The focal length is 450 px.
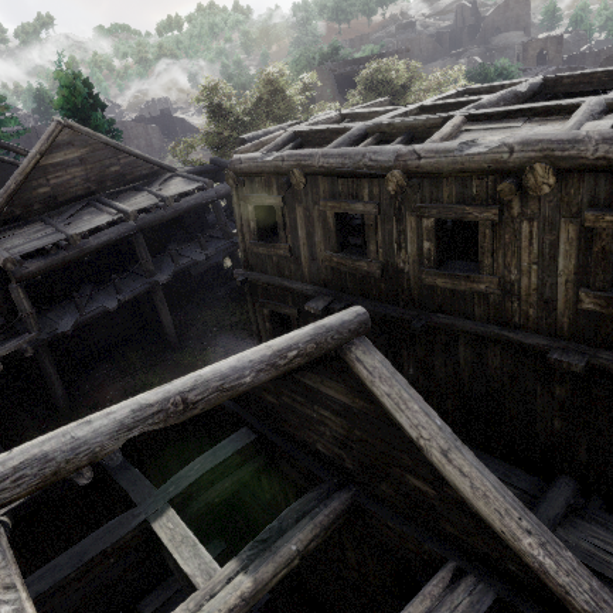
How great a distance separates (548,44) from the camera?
7782 cm

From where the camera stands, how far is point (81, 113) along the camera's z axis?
31.2 m

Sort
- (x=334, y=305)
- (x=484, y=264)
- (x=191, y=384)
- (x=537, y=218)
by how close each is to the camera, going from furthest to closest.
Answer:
(x=334, y=305) > (x=484, y=264) > (x=537, y=218) > (x=191, y=384)

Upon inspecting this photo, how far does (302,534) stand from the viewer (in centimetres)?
680

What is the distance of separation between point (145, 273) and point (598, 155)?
14631 mm

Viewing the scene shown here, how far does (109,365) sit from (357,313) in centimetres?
1377

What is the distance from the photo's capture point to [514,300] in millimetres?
7424

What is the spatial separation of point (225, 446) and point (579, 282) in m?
6.20

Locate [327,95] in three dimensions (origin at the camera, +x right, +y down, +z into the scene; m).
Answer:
(1.72, -18.25, 38.20)

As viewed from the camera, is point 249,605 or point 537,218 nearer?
point 249,605

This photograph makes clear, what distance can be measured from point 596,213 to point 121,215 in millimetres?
14267

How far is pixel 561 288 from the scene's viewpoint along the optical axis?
22.6ft

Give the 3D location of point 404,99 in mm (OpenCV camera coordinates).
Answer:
(5249, -11398, 24854)

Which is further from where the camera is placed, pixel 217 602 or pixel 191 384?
pixel 217 602

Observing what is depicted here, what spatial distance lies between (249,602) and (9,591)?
11.2 feet

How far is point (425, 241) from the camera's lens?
26.0 feet

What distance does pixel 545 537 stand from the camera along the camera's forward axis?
5.49 m

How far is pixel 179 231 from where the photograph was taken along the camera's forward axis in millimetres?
21504

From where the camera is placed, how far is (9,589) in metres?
3.55

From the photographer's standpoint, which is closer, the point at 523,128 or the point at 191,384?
the point at 191,384

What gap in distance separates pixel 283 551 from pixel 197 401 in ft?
9.68

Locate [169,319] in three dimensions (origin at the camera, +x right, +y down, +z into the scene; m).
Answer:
(-5.50, 0.47, 17.55)

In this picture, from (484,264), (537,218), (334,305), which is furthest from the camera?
(334,305)
